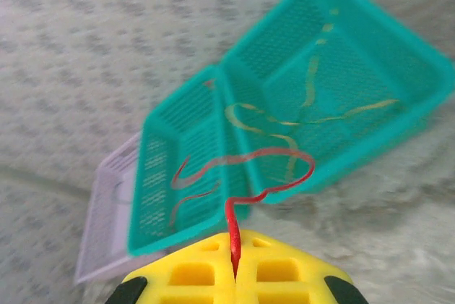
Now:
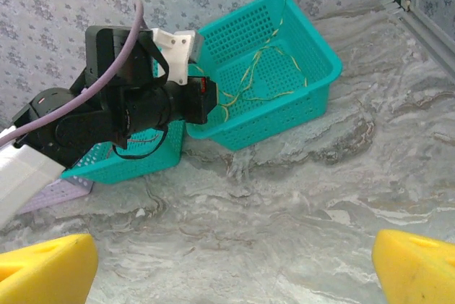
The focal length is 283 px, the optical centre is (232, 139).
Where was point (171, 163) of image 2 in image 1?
[243, 214]
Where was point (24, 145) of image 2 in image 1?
moved
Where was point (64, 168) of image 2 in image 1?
moved
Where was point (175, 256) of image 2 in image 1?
out of view
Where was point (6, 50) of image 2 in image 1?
[53, 124]
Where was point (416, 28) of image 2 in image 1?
out of view
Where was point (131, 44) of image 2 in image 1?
moved
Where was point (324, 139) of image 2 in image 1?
[441, 164]
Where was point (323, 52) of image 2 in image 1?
[416, 51]
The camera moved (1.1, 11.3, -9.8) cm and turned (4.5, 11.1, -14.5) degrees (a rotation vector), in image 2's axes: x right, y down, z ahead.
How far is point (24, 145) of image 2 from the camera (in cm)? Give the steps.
In image 1: it moved, so can't triangulate
Depth by eye: about 26.2 cm
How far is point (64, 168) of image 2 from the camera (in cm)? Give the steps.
In image 1: it moved, so can't triangulate
Depth by eye: about 29.2 cm
